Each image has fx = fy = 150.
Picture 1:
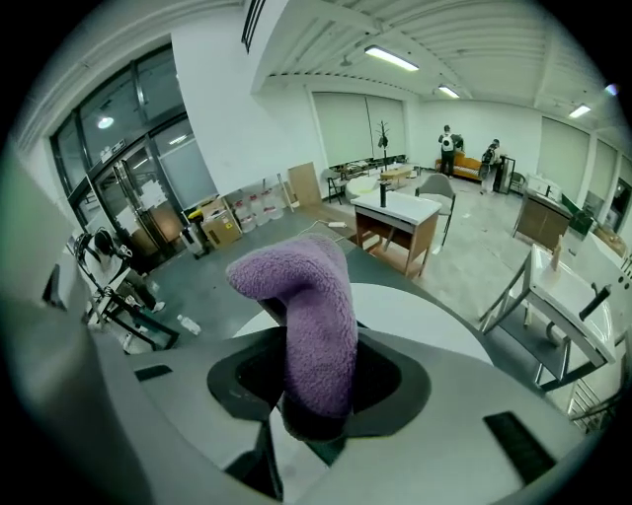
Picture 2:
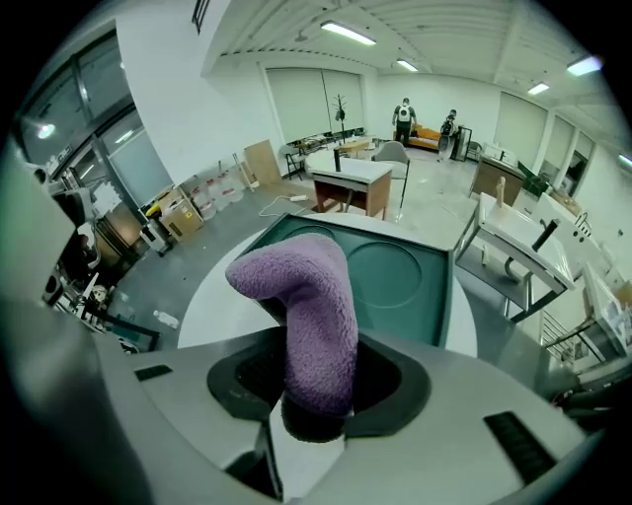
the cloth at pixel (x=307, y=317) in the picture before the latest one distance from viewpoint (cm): 8.1
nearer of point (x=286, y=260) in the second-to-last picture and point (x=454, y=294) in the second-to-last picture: point (x=286, y=260) in the second-to-last picture
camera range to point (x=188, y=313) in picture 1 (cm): 122.2
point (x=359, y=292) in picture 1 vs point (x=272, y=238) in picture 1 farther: point (x=272, y=238) in picture 1
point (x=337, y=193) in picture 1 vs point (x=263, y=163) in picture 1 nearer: point (x=263, y=163) in picture 1
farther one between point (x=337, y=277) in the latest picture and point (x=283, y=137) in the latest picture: point (x=283, y=137) in the latest picture
